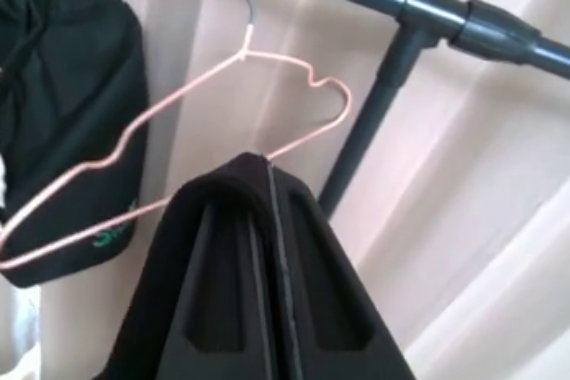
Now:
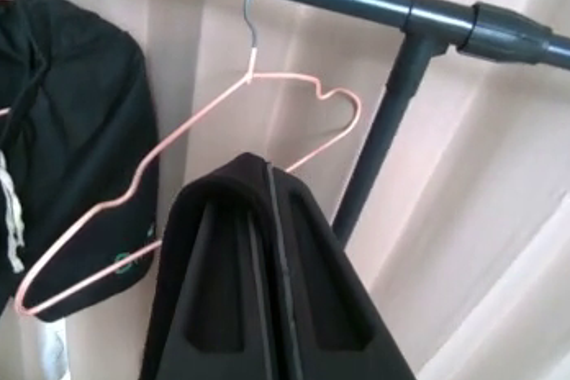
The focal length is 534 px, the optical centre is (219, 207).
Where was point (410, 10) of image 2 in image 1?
[405, 0]
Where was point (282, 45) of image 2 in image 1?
[280, 32]
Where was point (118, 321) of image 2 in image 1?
[93, 294]
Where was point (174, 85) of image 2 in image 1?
[169, 62]
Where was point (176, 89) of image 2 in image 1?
[170, 65]
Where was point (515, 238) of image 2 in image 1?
[489, 243]
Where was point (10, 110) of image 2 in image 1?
[2, 68]
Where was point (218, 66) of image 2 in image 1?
[214, 46]
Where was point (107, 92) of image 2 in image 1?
[101, 61]
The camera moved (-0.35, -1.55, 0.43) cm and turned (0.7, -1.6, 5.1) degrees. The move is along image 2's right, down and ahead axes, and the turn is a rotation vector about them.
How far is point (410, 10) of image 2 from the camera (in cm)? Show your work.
Match in image 1: (405, 0)
Lens distortion: small
With the camera's turn undone = (405, 0) rotated by (-0.7, 1.6, -5.1) degrees = (402, -11)
Shift in y = -11 - 10 = -21 px
Pixels from centre = -11 - 207 = -218 px
Depth = (focal length × move down - pixels from centre × move ahead) / shift = (534 × (-1.55) - (-218) × 0.43) / (-21) = (-827.7 - (-93.74)) / (-21) = -733.96 / (-21) = 35.0 cm
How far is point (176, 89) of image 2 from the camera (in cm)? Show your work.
Match in image 1: (170, 65)
Lens distortion: small
With the camera's turn undone = (170, 65) rotated by (-0.7, 1.6, -5.1) degrees = (173, 77)
Shift in y = 77 - 89 = -12 px
Pixels from centre = 77 - 207 = -130 px
Depth = (focal length × move down - pixels from centre × move ahead) / shift = (534 × (-1.55) - (-130) × 0.43) / (-12) = (-827.7 - (-55.9)) / (-12) = -771.8 / (-12) = 64.3 cm
